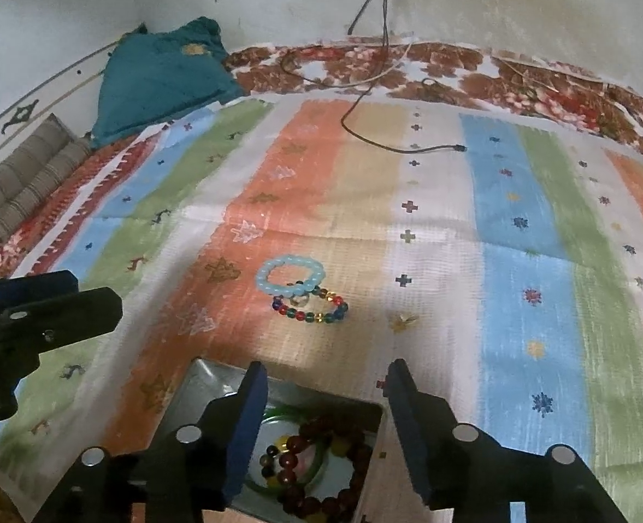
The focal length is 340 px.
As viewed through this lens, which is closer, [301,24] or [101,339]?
[101,339]

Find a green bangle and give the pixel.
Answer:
(274, 417)

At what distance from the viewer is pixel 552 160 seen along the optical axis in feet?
1.519

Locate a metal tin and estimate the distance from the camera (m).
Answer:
(203, 387), 0.228 m

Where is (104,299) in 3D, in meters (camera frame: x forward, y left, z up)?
(0.111, 0.085, -0.013)

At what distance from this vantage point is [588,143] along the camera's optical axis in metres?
0.511

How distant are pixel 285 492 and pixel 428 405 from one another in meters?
0.179

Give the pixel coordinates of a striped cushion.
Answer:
(23, 179)

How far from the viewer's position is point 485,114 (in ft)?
1.913

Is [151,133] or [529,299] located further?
[151,133]

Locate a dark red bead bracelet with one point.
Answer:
(329, 504)

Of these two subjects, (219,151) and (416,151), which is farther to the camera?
(219,151)

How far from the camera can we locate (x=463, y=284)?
1.013ft

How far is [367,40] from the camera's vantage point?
0.823 metres

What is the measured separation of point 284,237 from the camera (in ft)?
1.262

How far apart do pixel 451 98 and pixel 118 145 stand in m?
0.767

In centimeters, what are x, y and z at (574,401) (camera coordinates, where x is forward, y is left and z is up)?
(21.2, -22.1, -11.7)

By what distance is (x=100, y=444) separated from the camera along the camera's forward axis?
8.57 inches

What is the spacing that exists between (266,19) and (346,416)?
1115 mm

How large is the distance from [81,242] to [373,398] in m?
0.489

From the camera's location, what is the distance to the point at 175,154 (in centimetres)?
57.8
